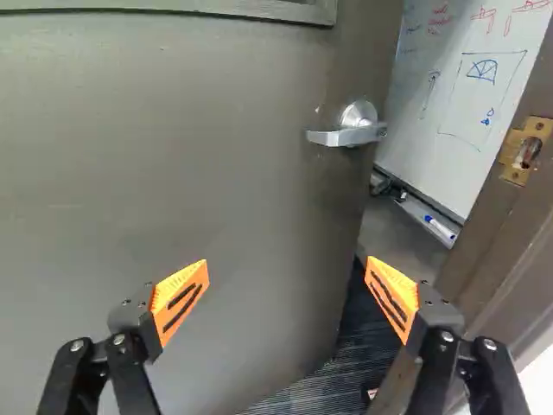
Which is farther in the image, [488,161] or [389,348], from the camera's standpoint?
[389,348]

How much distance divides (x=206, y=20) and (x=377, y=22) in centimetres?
28.1

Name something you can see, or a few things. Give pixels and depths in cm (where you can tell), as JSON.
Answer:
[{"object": "brass strike plate", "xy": [524, 150]}, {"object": "marker", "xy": [441, 227], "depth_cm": 67.9}]

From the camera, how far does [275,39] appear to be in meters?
0.293

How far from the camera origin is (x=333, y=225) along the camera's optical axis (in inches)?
21.10

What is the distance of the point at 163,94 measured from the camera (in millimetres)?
271

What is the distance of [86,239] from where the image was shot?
31.0 centimetres

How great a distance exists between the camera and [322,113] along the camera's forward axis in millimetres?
378

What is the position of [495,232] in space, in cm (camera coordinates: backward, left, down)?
(-24.8, -25.9, 1.9)

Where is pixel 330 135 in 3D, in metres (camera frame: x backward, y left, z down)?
(-0.341, -0.076, -0.134)

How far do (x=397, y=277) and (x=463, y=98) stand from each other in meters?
0.751

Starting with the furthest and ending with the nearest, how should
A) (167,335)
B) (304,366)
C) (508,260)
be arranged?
(304,366) → (508,260) → (167,335)

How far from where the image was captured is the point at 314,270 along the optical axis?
0.590 meters

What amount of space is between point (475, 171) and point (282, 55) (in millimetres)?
630

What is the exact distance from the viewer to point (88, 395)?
8.6 cm

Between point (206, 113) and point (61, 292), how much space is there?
0.373 metres

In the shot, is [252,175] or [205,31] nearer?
[205,31]

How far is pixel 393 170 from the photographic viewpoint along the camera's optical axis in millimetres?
954
